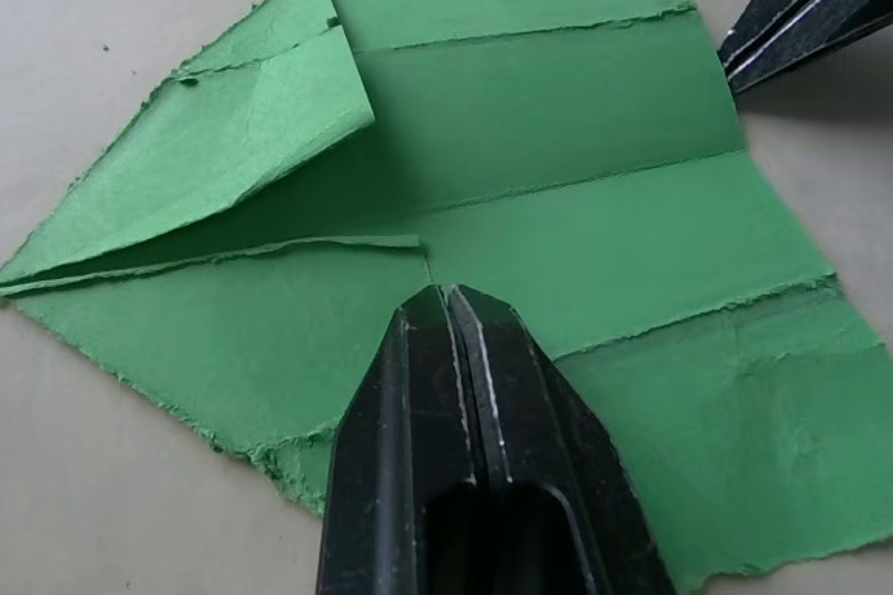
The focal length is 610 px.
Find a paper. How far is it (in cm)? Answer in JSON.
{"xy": [497, 114], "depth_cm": 12.0}
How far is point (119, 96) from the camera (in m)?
0.12
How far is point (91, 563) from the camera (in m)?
0.09
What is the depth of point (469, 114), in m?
0.12
